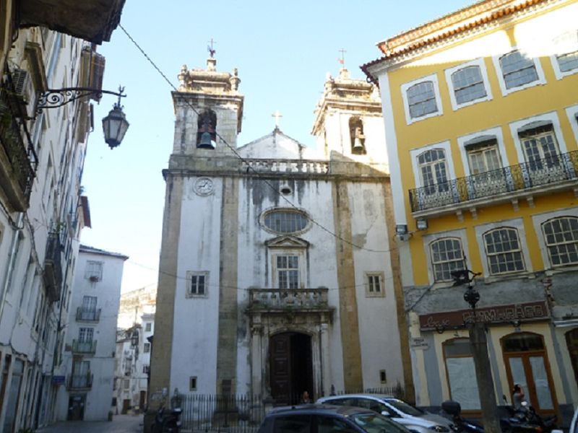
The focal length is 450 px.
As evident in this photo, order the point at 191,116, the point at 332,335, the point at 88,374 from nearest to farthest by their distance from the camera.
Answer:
the point at 332,335 → the point at 191,116 → the point at 88,374

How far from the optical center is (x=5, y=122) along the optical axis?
7.15 metres

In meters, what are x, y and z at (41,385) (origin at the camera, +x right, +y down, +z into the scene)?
(-11.85, 8.12, 21.70)

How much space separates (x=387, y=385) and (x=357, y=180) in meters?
9.99

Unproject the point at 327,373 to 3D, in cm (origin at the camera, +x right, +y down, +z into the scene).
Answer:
(166, 675, 1947)

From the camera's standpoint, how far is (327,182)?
76.3 feet

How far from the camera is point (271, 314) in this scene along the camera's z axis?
788 inches

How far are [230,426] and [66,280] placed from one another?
1535 centimetres

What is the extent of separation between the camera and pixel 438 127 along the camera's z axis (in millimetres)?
16984

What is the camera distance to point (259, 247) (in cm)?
2152

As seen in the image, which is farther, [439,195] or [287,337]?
[287,337]

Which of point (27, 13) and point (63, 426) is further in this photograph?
point (63, 426)

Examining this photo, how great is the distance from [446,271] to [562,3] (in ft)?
33.5

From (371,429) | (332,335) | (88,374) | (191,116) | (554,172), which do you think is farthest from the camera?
(88,374)

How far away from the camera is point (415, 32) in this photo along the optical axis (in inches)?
732

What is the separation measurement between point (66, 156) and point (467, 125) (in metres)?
16.1

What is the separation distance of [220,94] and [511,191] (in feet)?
51.9

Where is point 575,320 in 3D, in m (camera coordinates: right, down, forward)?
(8.20, 2.97, 12.97)

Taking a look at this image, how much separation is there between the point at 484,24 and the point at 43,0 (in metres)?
15.4

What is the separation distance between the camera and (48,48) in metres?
11.7

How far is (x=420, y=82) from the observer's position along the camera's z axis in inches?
704

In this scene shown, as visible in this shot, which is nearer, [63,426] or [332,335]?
[332,335]

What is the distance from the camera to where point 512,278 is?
46.8 ft
